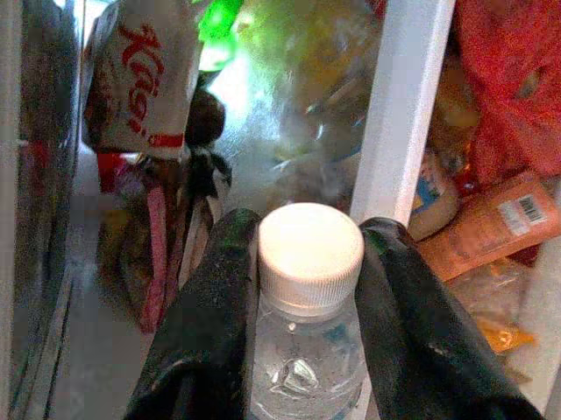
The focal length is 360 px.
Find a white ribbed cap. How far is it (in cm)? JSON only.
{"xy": [310, 242], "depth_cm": 8.7}
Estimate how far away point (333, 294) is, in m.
0.083
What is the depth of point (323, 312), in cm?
8.7
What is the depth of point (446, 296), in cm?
6.6
